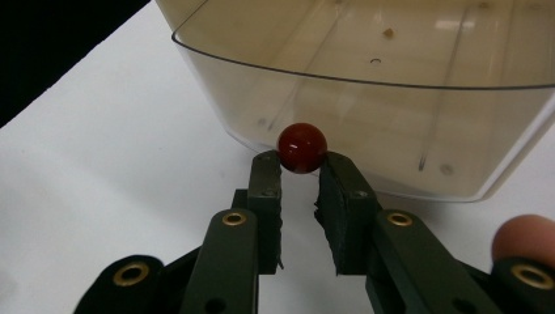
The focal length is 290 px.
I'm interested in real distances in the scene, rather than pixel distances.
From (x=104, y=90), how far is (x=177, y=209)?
0.159 m

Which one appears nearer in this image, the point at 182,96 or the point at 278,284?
the point at 278,284

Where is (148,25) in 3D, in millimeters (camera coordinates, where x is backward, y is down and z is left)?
(-304, -141, 138)

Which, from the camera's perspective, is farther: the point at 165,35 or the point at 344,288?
the point at 165,35

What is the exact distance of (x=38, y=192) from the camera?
200mm

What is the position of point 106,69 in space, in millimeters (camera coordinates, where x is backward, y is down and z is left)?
(-273, -84, 164)

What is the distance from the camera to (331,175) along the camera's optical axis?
0.085 meters

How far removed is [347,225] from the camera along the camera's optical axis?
7.4cm

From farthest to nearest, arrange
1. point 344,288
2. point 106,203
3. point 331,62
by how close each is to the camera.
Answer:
point 331,62, point 106,203, point 344,288

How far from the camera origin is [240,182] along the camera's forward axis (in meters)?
0.166

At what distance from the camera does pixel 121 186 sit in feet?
0.610

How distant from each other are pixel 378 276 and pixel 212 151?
0.137 meters

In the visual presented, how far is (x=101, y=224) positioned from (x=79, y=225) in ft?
0.055

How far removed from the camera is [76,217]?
18.0 cm

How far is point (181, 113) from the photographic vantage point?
21.3 centimetres

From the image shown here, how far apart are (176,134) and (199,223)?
7.4 centimetres

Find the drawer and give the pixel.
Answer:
(365, 118)

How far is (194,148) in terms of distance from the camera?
0.190 meters
